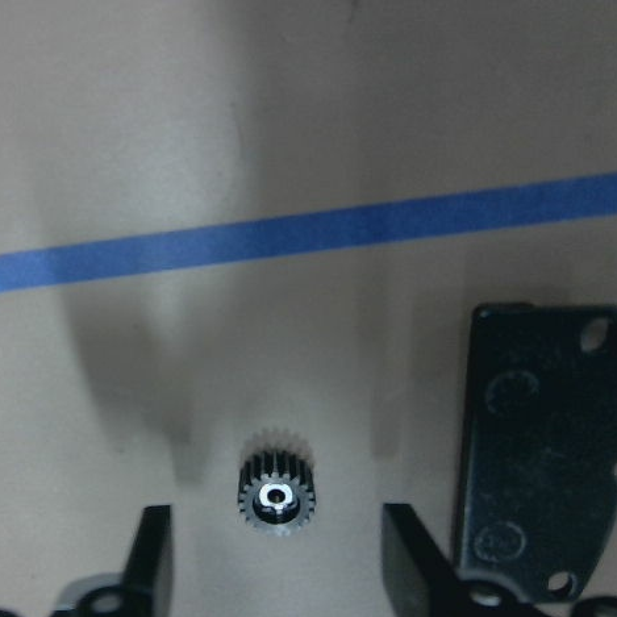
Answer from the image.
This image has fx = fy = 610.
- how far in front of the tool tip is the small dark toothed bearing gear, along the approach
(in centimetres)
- 1.1 centimeters.
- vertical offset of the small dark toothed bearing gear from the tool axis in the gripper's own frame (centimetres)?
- Up by 0.6 centimeters.
